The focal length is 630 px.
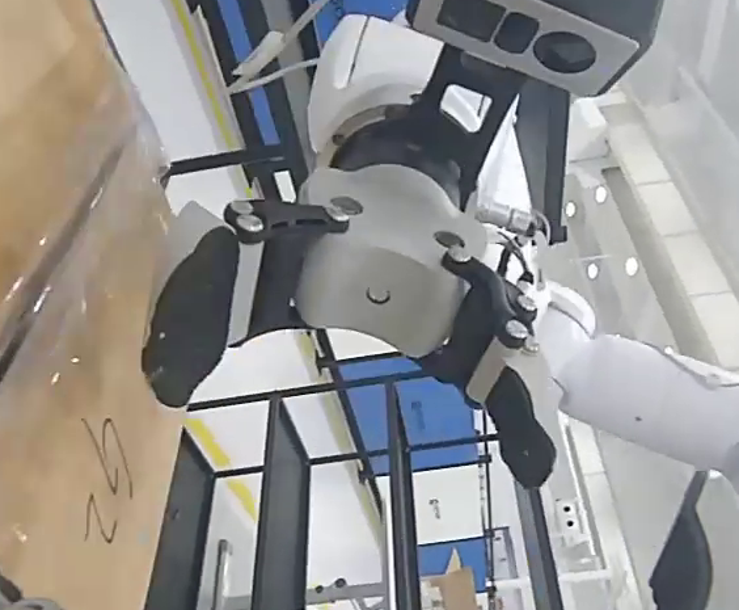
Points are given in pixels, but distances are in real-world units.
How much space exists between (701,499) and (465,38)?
5.97 inches

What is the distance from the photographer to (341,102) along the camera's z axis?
296 mm

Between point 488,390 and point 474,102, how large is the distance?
0.124 meters

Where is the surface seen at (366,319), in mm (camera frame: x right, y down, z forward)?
(-1, 5, 235)

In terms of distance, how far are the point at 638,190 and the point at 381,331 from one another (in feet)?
17.140

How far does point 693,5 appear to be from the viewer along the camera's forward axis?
4833 mm

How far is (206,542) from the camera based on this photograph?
6.261 ft

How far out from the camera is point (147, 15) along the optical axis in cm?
255.4

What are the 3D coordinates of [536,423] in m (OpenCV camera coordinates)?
(0.050, 0.034, 0.183)

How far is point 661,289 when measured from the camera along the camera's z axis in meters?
4.573

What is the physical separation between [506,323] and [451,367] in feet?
0.103

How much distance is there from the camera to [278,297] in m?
0.225

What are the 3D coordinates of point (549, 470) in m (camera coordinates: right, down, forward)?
(0.052, 0.047, 0.175)

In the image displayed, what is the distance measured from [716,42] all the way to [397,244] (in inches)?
214.24

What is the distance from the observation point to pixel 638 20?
181 mm

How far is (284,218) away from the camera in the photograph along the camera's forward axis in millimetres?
209

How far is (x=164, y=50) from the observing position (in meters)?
2.655

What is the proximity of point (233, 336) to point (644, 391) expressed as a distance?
1.520 feet
